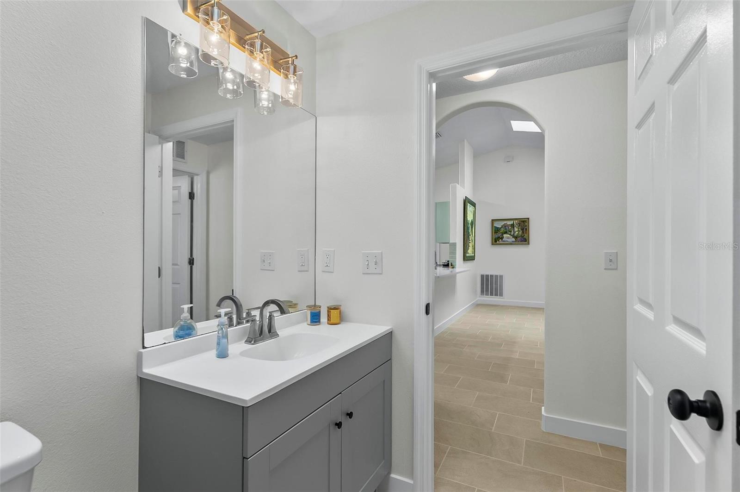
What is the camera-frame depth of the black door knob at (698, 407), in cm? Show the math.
Opposite edges: (668, 409), (722, 409)
Actual size across the view ≈ 10.1 cm
Size in the image = 722 - 668 = 54 px
Focal length ≈ 330 px
Distance from the camera = focal length * actual size / size in the image = 330 * 10.1 / 54 = 61.7 cm
